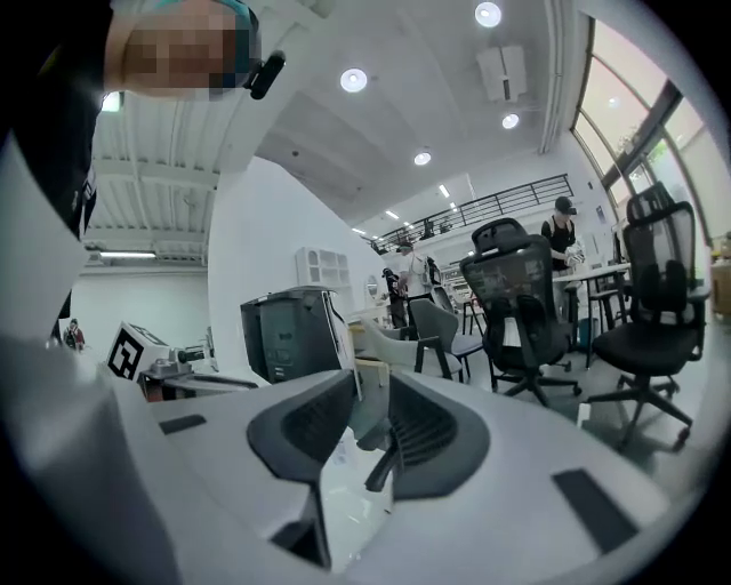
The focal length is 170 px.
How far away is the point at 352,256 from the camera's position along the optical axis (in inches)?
149.60

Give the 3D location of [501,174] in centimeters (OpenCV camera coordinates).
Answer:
(411.0, -352.6, 397.4)

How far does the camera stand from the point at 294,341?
1.14 metres

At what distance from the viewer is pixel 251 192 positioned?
2.16 metres

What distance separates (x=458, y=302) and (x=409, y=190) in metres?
4.93

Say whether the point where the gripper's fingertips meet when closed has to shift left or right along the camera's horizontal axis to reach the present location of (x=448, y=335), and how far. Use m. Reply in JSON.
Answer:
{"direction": "right", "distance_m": 0.498}

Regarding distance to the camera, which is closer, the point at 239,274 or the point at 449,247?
the point at 239,274

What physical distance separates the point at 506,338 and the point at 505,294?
239 millimetres

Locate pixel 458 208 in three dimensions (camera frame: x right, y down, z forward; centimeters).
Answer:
(298.2, -265.7, 510.9)

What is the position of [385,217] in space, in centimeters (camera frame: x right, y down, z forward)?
(65.3, -290.3, 682.3)

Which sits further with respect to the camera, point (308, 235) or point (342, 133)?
point (342, 133)

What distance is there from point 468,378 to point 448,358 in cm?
78.1

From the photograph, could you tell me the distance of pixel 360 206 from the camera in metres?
6.67

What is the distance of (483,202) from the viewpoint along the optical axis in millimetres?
4427

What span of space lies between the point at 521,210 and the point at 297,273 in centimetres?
583.9

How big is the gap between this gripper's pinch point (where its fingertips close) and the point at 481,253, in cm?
93.7

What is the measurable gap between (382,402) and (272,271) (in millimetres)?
2160

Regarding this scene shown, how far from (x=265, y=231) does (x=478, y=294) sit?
2732mm

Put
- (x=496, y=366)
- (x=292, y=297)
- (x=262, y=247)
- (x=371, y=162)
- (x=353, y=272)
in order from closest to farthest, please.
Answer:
(x=496, y=366), (x=292, y=297), (x=262, y=247), (x=353, y=272), (x=371, y=162)

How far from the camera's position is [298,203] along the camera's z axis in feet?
9.61

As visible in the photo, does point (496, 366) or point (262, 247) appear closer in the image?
point (496, 366)

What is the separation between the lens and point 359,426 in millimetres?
986

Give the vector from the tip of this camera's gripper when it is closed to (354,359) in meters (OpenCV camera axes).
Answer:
(-0.120, 0.552, 1.273)

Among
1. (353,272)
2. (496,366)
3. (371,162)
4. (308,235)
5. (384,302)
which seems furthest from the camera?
(371,162)

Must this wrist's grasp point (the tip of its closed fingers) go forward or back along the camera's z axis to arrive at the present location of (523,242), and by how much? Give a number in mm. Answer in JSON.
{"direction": "forward", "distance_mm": 495}

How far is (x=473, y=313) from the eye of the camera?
237.4 centimetres

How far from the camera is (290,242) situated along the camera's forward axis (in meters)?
2.63
